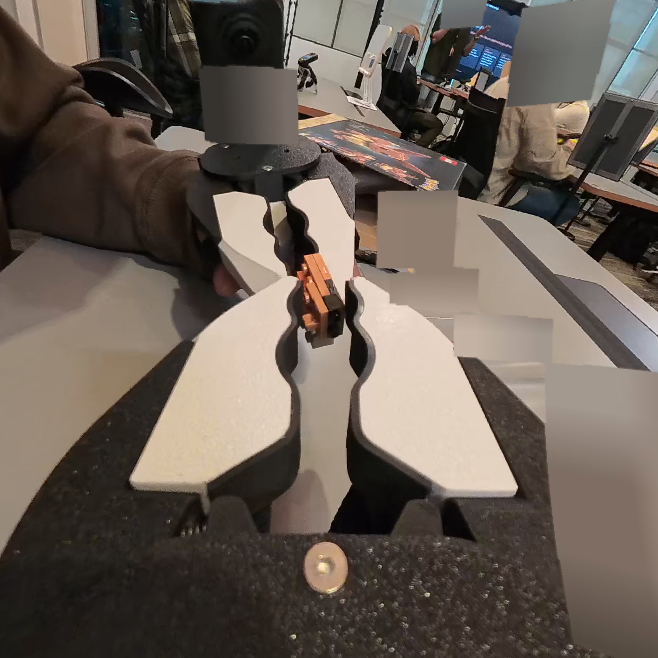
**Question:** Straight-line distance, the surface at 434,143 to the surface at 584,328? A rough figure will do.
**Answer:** 429 centimeters

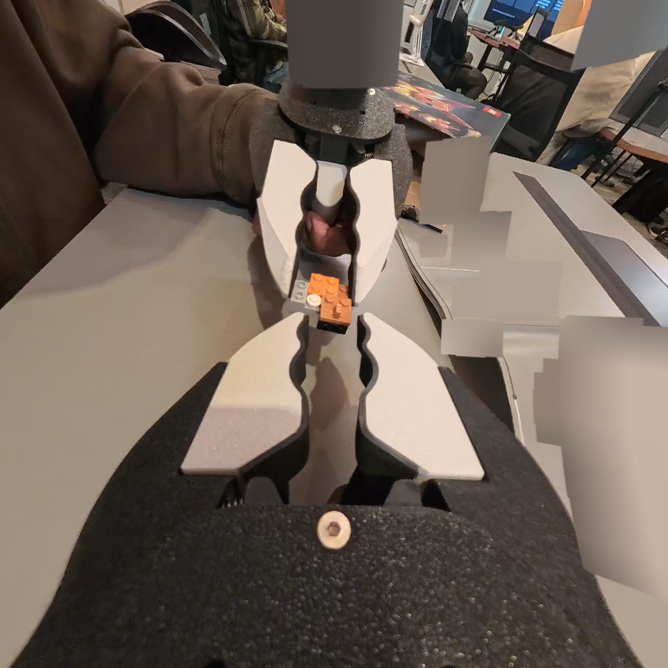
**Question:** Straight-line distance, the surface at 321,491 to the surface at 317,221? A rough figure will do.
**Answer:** 18 centimeters

